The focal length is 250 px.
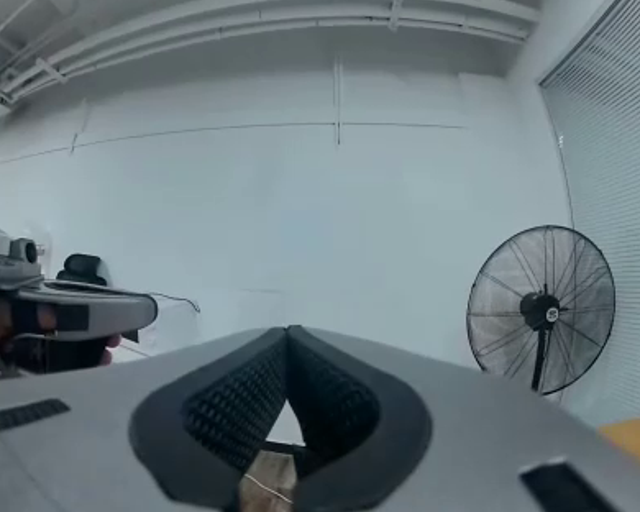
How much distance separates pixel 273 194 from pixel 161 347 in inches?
42.31

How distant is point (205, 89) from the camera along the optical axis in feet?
5.177

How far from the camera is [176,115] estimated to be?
158.3 centimetres

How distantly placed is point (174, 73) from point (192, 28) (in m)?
0.635

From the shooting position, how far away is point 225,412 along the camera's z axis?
0.073 metres

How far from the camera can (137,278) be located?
1576mm

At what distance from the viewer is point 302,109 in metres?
1.542

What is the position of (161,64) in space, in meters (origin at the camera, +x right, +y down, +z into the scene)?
(-1.456, -1.746, 1.609)

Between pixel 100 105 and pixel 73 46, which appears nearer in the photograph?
pixel 73 46

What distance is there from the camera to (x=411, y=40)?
1.535 metres

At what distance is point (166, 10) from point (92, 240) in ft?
6.222

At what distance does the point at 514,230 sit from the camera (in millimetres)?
1474

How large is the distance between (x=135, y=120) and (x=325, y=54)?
1.733 meters

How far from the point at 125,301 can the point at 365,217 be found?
4.738 ft

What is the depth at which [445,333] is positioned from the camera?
1.490 m

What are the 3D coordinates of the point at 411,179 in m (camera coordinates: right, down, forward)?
(0.586, -0.464, 1.511)

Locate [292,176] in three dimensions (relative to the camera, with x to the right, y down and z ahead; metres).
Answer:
(-0.168, -0.507, 1.535)

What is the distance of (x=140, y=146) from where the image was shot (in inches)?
62.73

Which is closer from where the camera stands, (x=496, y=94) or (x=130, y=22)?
(x=130, y=22)

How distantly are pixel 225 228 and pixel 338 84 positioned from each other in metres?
1.307
